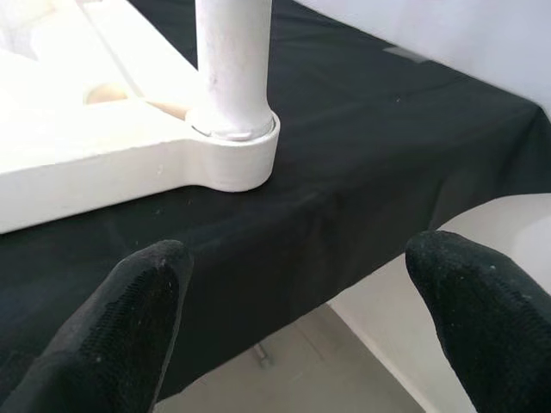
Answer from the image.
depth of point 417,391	0.79m
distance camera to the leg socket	0.22m
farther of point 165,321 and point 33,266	Point 33,266
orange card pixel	Not in view
